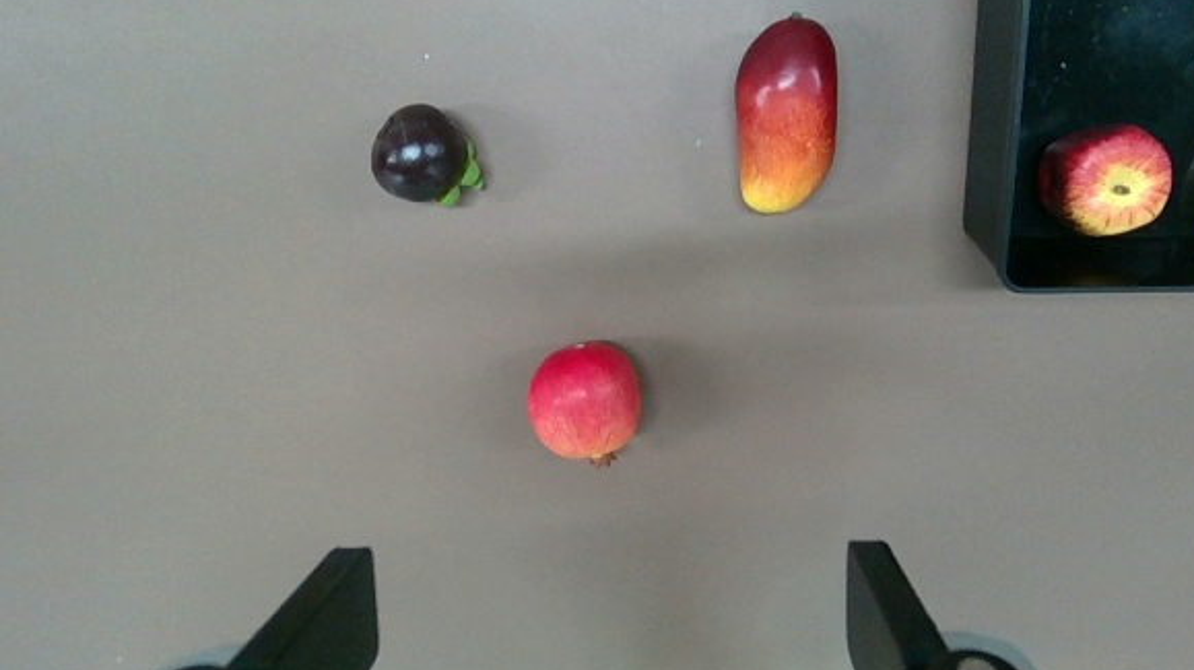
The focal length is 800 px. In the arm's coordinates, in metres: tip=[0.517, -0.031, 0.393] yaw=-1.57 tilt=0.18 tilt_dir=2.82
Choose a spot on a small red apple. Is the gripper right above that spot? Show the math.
Small red apple: at (1106, 174)
Spot straight below the gripper: (682, 204)
Gap right in the picture ≈ 0.256 m
Gap up in the picture ≈ 0.027 m
Picture right, in the arm's axes = (cos(yaw), sin(yaw)) = (cos(-1.57), sin(-1.57)) = (0.001, -1.000)
Picture up, in the arm's axes = (-sin(yaw), cos(yaw)) = (1.000, 0.001)
Move = gap right × picture right + gap up × picture up = 0.256 × (0.001, -1.000) + 0.027 × (1.000, 0.001) = (0.027, -0.256) m
New position = tip + move = (0.517, -0.031) + (0.027, -0.256) = (0.544, -0.287) m
Length of the move = √(0.027² + (-0.256)²) = 0.257 m
Lined up (within 0.02 m)? 0.257 ≥ 0.02, so no
